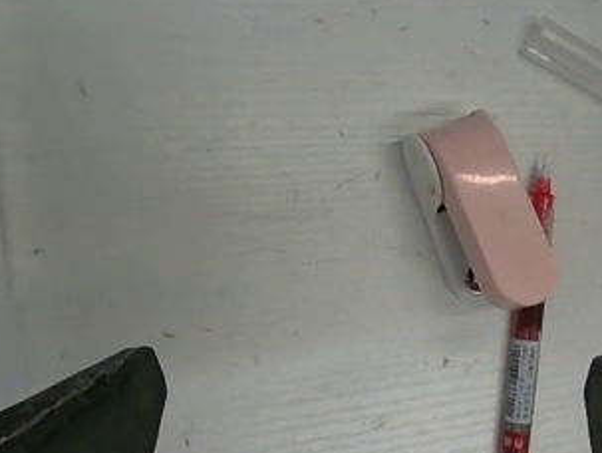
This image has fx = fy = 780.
Tell me if the pink eraser near (489,209) is nearer to the camera than 9.9 centimetres. Return a boolean.
False
What distance is the red pen near (523,376) from the camera at? Give it in cm. Round it. Don't use digits.
Twenty-six centimetres.
distance from camera to the point at (64,269)? Give it in cm. Round it. Don't use digits.
Twenty-five centimetres.
Give the depth of the point at (20,285) relative to the camera. Give it in cm. Round it. Don't use digits.
Twenty-five centimetres.
Give the depth of the point at (191,312) relative to the camera. Give it in cm. Round it. Don't use digits.
Twenty-six centimetres.
how far apart the pink eraser near (489,209) and the red pen near (523,376)
Give it in cm. Round it. Don't use digits.
Seven centimetres.
What's the depth to the point at (253,132)? Give it in cm. Round it. Don't use digits.
Twenty-six centimetres.
